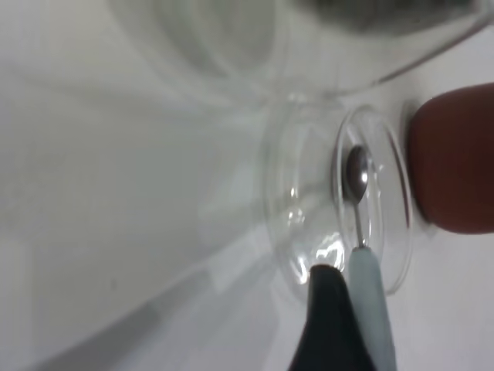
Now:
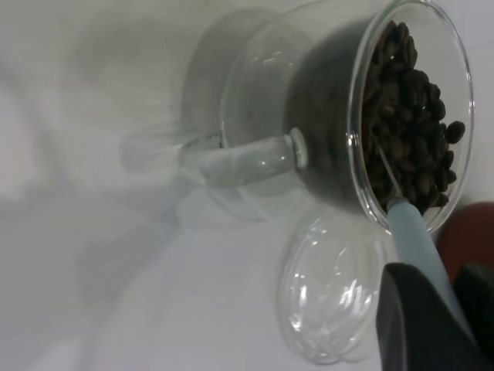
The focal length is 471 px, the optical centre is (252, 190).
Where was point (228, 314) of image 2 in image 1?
[212, 258]
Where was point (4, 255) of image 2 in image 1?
out of view
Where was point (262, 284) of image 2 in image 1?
[245, 208]
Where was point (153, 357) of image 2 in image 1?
[112, 349]
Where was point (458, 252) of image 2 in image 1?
[434, 150]
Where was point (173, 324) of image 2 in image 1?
[133, 285]
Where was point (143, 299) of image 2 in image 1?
[69, 246]
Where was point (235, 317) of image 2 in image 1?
[222, 262]
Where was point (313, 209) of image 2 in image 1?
[281, 101]
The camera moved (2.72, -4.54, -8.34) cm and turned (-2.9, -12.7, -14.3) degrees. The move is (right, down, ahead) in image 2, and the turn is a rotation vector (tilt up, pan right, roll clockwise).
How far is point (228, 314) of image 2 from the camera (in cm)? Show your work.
In image 1: (212, 258)
Lens distortion: small
With the camera's turn undone = (212, 258) rotated by (2.9, 12.7, 14.3) degrees = (303, 235)
Shift in y = 235 - 314 = -79 px
Pixels from centre = 235 - 190 = 45 px
Depth = (focal length * move down - pixels from centre * move ahead) / shift = (471 * (-4.54) - 45 * (-8.34)) / (-79) = (-2138.34 - (-375.3)) / (-79) = -1763.04 / (-79) = 22.3 cm
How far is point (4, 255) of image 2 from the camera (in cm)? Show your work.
In image 1: out of view, so can't triangulate
Depth by eye: about 15.9 cm
